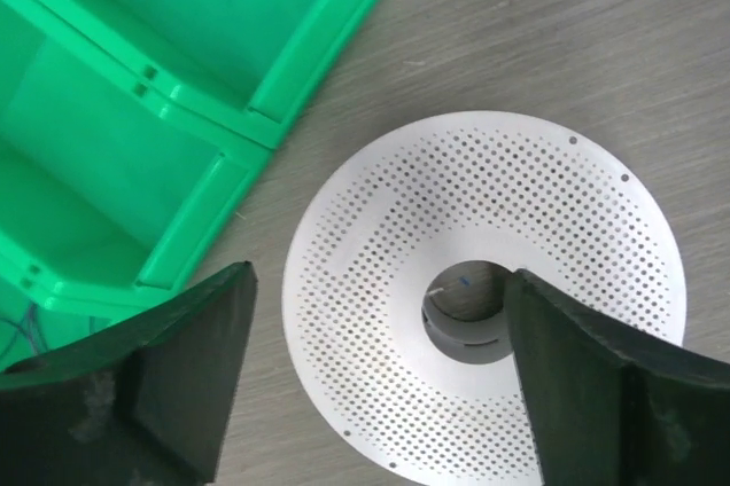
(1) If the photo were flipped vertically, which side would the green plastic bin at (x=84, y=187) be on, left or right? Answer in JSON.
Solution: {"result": "left"}
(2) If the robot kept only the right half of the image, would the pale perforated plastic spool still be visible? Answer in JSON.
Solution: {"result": "yes"}
